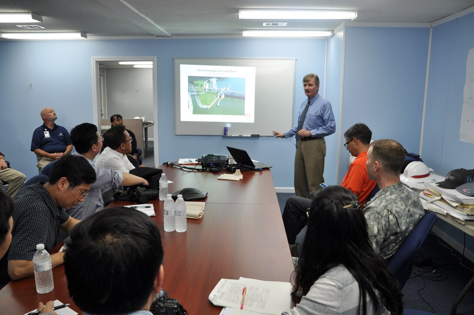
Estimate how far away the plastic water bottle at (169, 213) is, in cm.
195.6
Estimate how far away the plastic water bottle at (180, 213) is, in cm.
194.5
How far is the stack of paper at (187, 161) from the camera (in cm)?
405.9
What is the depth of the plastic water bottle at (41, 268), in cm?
132.3
